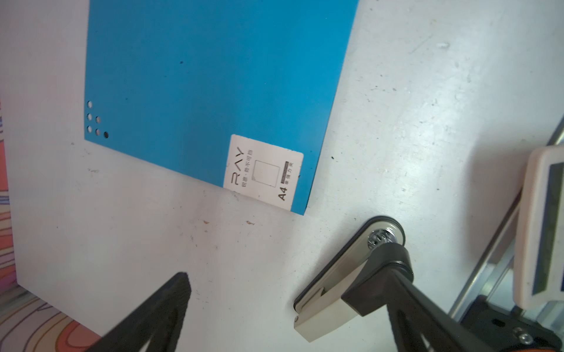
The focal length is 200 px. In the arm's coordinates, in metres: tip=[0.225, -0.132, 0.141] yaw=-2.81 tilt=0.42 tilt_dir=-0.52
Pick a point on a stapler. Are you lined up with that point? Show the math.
Stapler: pixel (344, 283)
Where the gripper would land: (314, 202)
Error right in the image ≈ 0.034 m
Error up in the image ≈ -0.063 m
Image right, in the arm's axes = (cos(yaw), sin(yaw)) = (cos(-2.81), sin(-2.81)) = (-0.946, -0.326)
Image up, in the arm's axes = (-sin(yaw), cos(yaw)) = (0.326, -0.946)
Move = error right * image right + error up * image up = 0.034 * (-0.946, -0.326) + (-0.063) * (0.326, -0.946) = (-0.053, 0.049) m
Goal = tip + move = (0.225, -0.132) + (-0.053, 0.049) = (0.172, -0.083) m
Distance to move = sqrt((-0.053)^2 + 0.049^2) = 0.072 m
Lined up (within 0.02 m)? 0.072 >= 0.02, so no
